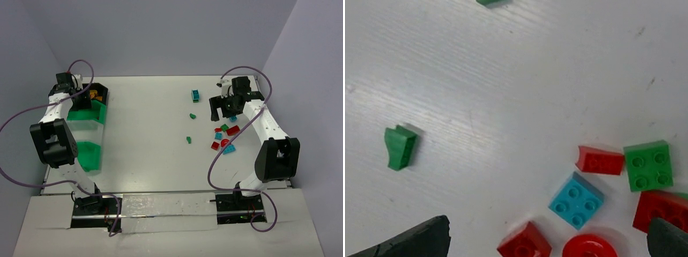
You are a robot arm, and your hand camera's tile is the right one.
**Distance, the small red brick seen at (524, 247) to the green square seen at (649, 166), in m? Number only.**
0.120

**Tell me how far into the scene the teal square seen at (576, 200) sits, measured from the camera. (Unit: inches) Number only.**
10.5

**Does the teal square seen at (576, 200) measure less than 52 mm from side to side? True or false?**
true

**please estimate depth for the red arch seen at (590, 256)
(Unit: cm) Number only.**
28.6

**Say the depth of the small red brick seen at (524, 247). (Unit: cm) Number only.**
28.8

